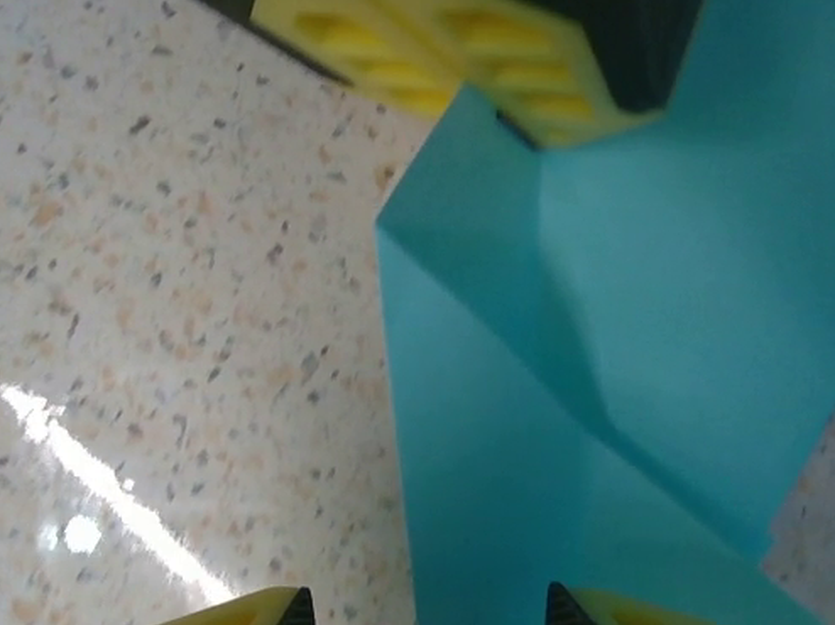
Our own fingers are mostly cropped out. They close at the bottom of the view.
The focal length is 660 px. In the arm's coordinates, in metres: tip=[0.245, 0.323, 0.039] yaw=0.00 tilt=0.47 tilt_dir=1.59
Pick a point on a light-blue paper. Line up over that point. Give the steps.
Light-blue paper: pixel (634, 318)
Spot straight below the gripper: (431, 576)
Error right in the image ≈ 0.037 m
Error up in the image ≈ 0.045 m
Image right, in the arm's axes = (cos(yaw), sin(yaw)) = (cos(0.00), sin(0.00)) = (1.000, 0.000)
Image up, in the arm's axes = (-sin(yaw), cos(yaw)) = (0.000, 1.000)
Move = error right × image right + error up × image up = 0.037 × (1.000, 0.000) + 0.045 × (0.000, 1.000) = (0.037, 0.045) m
Target = tip + move = (0.245, 0.323) + (0.037, 0.045) = (0.282, 0.368) m
Distance to move = √(0.037² + 0.045²) = 0.058 m
Lined up to begin with (within 0.02 m)? 0.058 ≥ 0.02, so no
